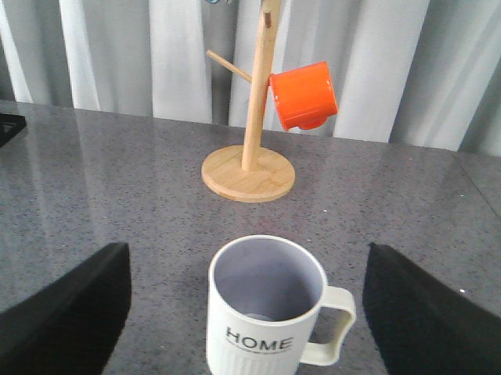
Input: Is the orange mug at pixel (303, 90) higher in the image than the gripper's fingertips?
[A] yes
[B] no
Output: A
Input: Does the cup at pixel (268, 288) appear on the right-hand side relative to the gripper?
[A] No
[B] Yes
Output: B
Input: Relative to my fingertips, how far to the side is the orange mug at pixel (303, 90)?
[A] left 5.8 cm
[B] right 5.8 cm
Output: B
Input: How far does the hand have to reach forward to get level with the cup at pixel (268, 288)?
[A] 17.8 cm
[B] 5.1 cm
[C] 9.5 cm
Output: A
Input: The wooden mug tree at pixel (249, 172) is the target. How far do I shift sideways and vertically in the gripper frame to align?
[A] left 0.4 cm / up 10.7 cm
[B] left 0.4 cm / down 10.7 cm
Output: B
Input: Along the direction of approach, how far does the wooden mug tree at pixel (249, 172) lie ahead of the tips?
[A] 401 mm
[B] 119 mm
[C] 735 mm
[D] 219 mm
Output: A
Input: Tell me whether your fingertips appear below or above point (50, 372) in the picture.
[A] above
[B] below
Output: A
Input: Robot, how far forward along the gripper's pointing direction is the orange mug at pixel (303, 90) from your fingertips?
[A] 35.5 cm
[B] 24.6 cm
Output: A
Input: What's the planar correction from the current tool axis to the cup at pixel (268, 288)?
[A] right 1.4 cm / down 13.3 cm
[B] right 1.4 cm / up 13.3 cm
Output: A
